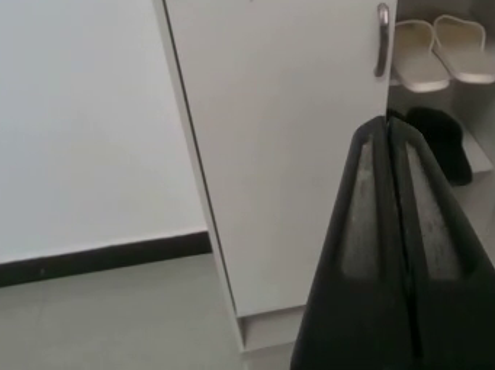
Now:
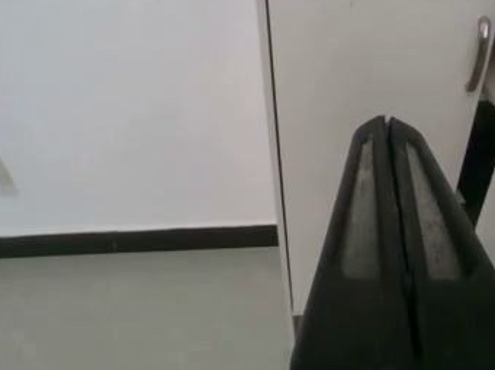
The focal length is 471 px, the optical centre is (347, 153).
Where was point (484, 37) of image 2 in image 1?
[384, 23]
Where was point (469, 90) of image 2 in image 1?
[378, 76]
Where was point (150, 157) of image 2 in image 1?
[70, 175]
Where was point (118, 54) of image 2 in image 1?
[21, 69]
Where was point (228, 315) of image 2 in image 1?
[172, 327]
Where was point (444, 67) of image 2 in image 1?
[352, 55]
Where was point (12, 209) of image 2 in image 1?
out of view
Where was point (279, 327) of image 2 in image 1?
[223, 332]
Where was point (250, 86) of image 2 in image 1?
[168, 91]
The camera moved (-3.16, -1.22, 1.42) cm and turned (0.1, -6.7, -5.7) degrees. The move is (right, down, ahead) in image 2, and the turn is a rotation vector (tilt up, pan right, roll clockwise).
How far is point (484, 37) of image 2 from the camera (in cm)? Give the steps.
Match in image 1: (384, 23)
Lens distortion: small
Corrected for the turn = (384, 23) rotated by (-0.1, 6.7, 5.7) degrees = (453, 29)
Disparity in x = 453 - 484 = -31 px
Pixels from centre = 453 - 347 = 106 px
Depth = (focal length * move right - pixels from centre * move ahead) / disparity = (471 * (-3.16) - 106 * 1.42) / (-31) = (-1488.36 - 150.52) / (-31) = -1638.88 / (-31) = 52.9 cm
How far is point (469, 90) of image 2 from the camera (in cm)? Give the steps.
Match in image 1: (378, 76)
Lens distortion: small
Corrected for the turn = (378, 76) rotated by (-0.1, 6.7, 5.7) degrees = (442, 82)
Disparity in x = 442 - 469 = -27 px
Pixels from centre = 442 - 347 = 95 px
Depth = (focal length * move right - pixels from centre * move ahead) / disparity = (471 * (-3.16) - 95 * 1.42) / (-27) = (-1488.36 - 134.9) / (-27) = -1623.26 / (-27) = 60.1 cm
